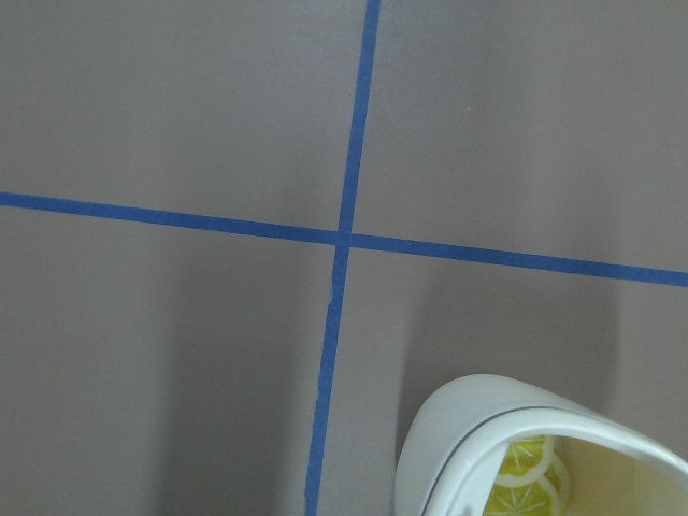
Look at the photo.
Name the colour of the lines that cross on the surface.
blue
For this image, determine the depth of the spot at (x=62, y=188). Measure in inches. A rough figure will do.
As far as I can tell, the spot at (x=62, y=188) is 14 inches from the camera.
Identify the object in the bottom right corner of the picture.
white rounded container, like a bowl or cup
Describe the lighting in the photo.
dim and soft
